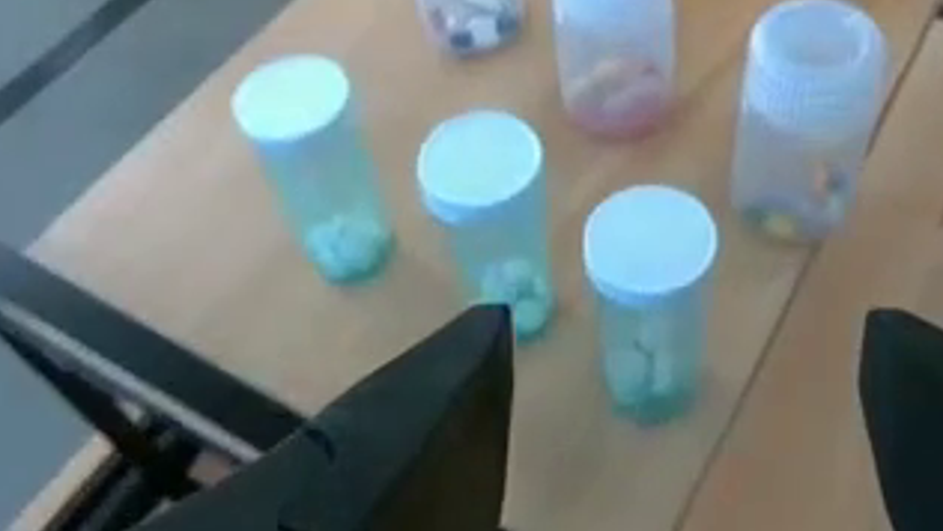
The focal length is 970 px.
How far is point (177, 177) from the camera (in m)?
0.285
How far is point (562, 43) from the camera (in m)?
0.270
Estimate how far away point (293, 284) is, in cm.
26.0
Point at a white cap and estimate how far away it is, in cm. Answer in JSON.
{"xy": [649, 225], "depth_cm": 19.3}
